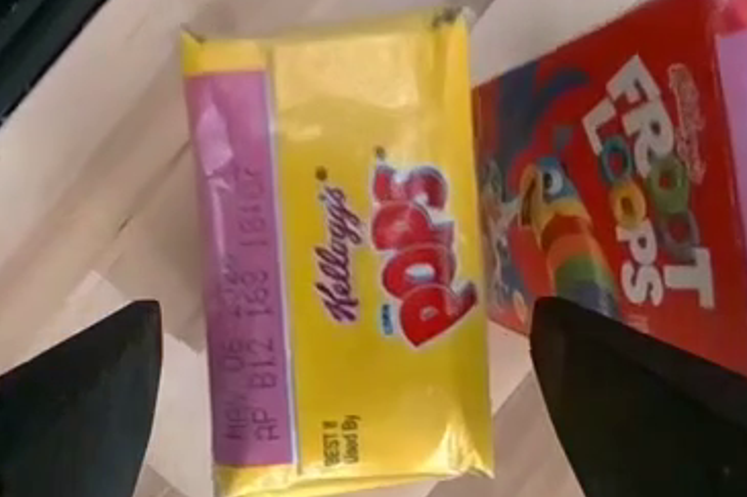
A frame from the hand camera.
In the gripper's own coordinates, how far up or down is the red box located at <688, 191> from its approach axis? 0.021 m up
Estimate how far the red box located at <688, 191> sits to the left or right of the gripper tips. 0.054 m to the right
